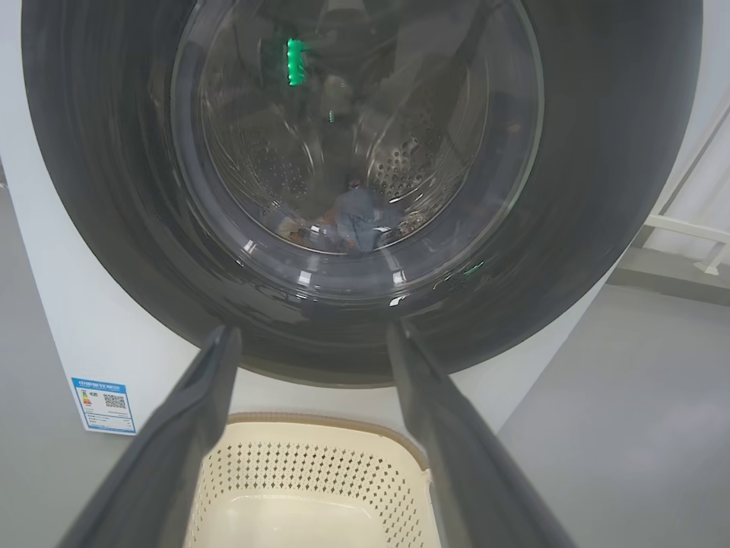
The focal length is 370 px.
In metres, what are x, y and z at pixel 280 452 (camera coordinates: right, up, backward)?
(-0.104, -0.223, -0.454)

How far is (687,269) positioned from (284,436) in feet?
4.975

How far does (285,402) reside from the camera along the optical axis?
44.8 centimetres

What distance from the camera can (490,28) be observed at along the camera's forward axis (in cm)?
25.5

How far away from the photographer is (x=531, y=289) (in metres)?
0.339

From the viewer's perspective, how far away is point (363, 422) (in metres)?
0.460

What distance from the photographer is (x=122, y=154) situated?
26.0cm

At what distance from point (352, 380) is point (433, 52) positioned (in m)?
0.298

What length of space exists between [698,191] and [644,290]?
0.357m

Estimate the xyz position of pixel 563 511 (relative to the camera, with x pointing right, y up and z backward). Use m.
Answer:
(0.283, -0.340, -0.552)

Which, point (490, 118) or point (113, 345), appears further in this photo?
point (113, 345)

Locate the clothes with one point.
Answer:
(360, 221)

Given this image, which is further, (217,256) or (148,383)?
(148,383)

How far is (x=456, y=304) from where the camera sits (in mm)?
353

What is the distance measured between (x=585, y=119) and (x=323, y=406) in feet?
1.286

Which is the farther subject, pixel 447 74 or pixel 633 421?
pixel 633 421

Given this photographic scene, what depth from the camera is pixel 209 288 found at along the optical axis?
32.0 centimetres

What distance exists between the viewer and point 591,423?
28.43 inches
